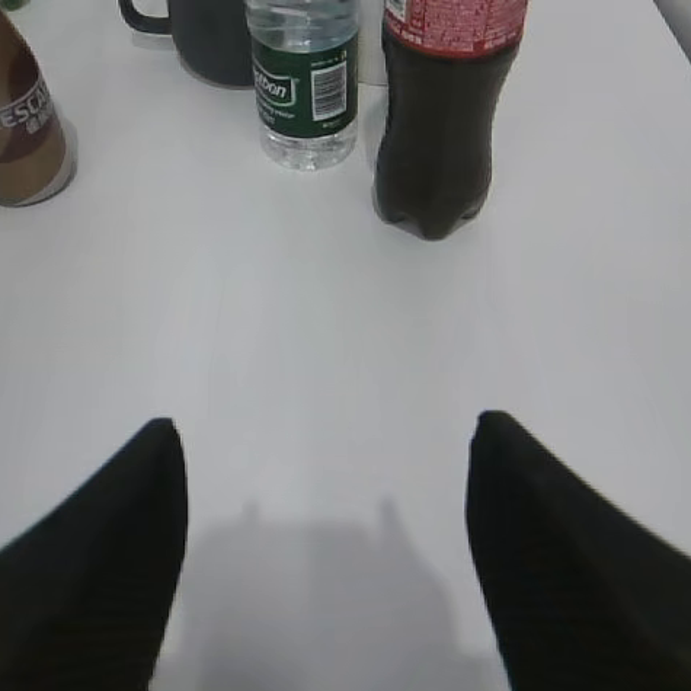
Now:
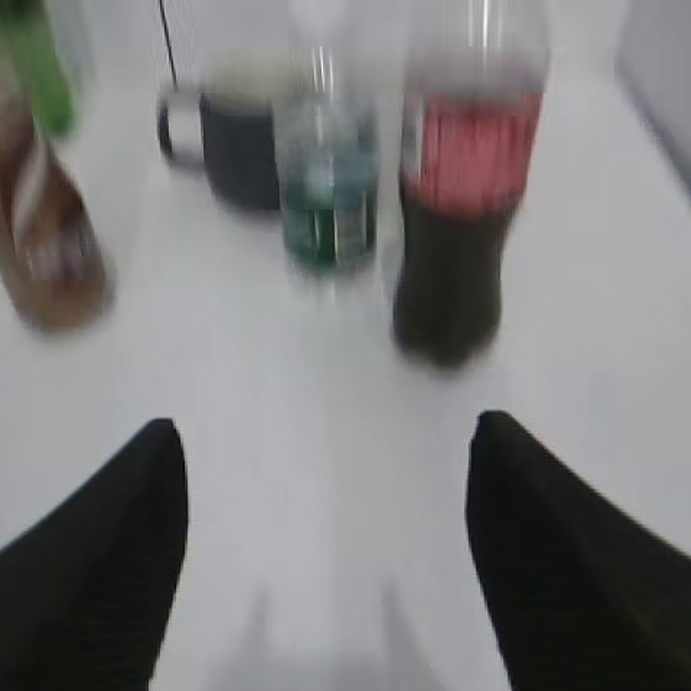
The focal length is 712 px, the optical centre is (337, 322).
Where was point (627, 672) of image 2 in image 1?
on the gripper
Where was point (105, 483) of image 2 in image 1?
on the gripper
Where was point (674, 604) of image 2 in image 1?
on the gripper
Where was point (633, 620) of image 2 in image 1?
on the gripper
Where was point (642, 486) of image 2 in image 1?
[594, 117]
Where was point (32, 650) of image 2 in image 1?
on the gripper
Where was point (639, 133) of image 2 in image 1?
out of view
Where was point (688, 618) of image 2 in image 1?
on the gripper
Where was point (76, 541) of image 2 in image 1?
on the gripper
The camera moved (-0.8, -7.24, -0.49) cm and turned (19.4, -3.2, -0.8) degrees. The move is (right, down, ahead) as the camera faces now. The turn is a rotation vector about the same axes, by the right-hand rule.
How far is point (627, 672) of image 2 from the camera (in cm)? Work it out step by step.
Match in image 1: it moves with the camera, so can't triangulate
Estimated depth ~ 6.3 cm
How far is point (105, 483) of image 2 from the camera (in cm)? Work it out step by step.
Match in image 1: it moves with the camera, so can't triangulate
Estimated depth ~ 9.5 cm
